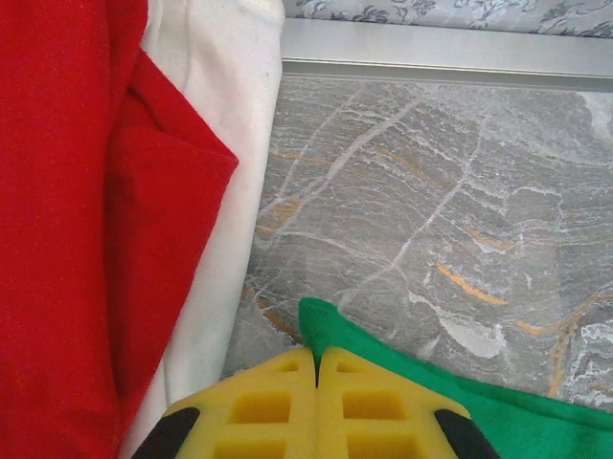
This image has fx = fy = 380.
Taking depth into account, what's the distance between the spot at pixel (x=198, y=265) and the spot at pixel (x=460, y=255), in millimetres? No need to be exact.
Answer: 98 millimeters.
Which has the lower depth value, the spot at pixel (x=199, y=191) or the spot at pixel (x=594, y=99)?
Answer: The spot at pixel (x=199, y=191).
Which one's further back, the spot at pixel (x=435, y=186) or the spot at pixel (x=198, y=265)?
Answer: The spot at pixel (x=435, y=186).
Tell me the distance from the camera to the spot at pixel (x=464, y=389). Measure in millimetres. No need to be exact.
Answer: 137 millimeters.
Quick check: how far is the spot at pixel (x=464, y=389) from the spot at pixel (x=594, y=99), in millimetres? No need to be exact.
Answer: 136 millimeters.
